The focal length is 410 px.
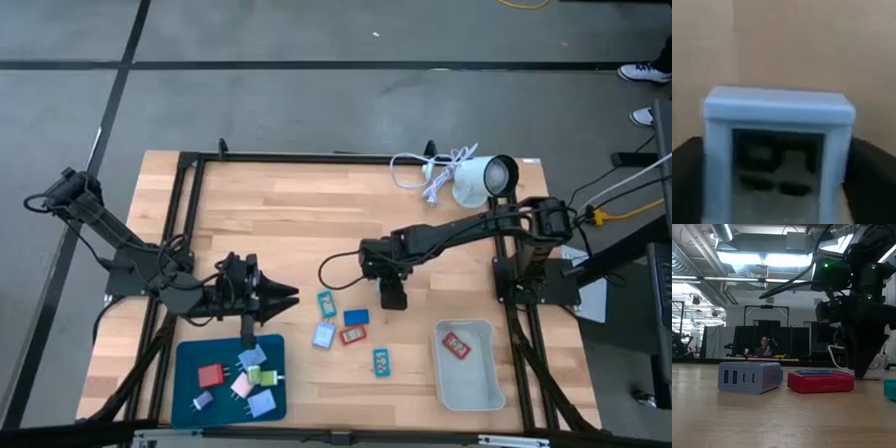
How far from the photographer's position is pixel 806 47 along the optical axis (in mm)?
103

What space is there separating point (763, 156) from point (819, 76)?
0.083 feet

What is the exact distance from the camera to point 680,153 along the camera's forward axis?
0.092 metres

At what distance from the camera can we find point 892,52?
0.338 ft

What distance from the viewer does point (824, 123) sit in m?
0.092

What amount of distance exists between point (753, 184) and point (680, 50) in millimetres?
39

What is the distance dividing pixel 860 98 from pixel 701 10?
4.6 cm

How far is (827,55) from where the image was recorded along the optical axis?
0.103m

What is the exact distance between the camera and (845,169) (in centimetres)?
9.9

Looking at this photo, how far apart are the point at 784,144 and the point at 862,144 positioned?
21 mm

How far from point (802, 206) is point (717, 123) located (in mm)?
28

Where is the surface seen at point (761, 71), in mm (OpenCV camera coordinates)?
(-6, -10, 104)

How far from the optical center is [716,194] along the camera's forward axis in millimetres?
95

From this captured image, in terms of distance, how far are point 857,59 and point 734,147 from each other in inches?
1.49

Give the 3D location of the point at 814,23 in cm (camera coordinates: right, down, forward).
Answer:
(0.7, -2.2, 10.1)

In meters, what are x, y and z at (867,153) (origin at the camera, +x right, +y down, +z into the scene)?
(0.019, 0.009, 0.097)

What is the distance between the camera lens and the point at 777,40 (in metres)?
0.102

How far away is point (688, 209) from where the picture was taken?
0.083 metres
